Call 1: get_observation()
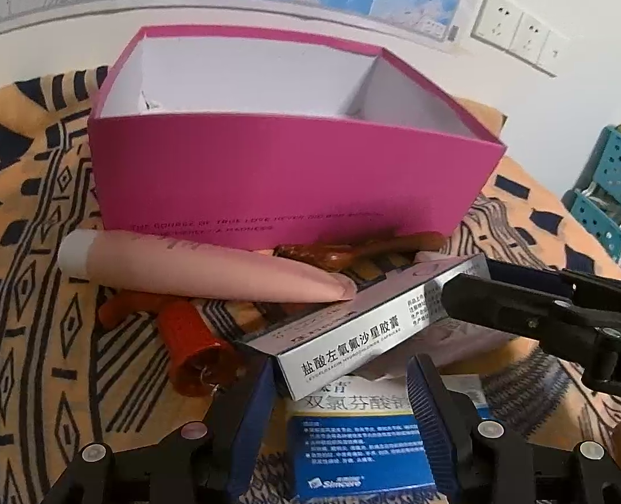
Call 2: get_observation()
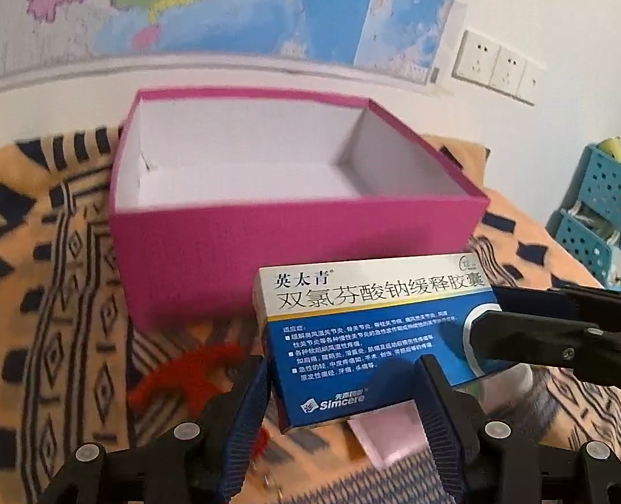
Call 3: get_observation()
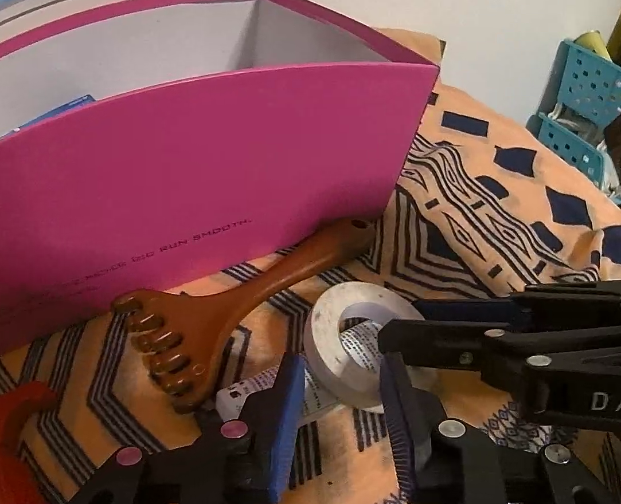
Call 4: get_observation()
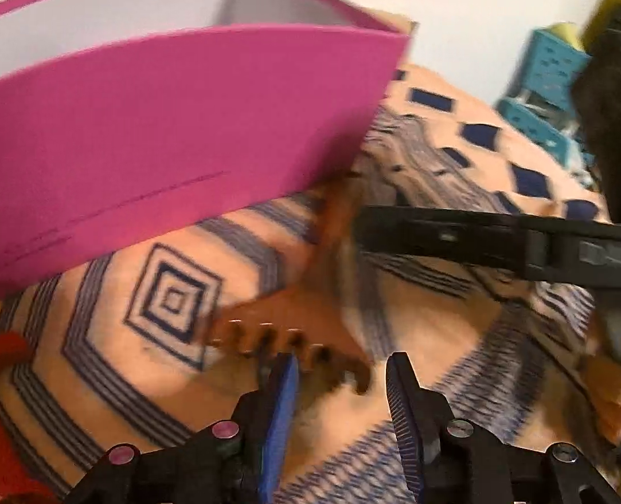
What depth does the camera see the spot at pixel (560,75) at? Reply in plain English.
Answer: Roughly 24.0 inches.
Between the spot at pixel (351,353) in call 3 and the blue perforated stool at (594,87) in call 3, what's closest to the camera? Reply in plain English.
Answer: The spot at pixel (351,353) in call 3 is closer.
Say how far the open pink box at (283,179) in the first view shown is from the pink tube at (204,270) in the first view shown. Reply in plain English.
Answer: My estimate is 2.9 inches.
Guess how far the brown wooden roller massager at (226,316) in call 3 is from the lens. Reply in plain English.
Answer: I'd estimate 6.0 inches.
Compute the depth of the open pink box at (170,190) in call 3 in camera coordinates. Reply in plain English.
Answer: The depth is 5.1 inches.
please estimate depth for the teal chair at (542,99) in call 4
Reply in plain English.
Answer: 27.3 inches or so.
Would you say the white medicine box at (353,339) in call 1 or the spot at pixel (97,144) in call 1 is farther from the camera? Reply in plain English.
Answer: The spot at pixel (97,144) in call 1 sits farther back.
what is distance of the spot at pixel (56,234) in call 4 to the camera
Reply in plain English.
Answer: Looks like 5.2 inches.
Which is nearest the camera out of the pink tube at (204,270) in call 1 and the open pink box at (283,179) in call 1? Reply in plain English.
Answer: The pink tube is closest.
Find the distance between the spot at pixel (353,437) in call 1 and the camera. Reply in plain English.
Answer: Looks like 5.6 inches.
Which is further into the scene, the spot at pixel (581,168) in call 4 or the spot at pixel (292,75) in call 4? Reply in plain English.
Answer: The spot at pixel (581,168) in call 4 sits farther back.
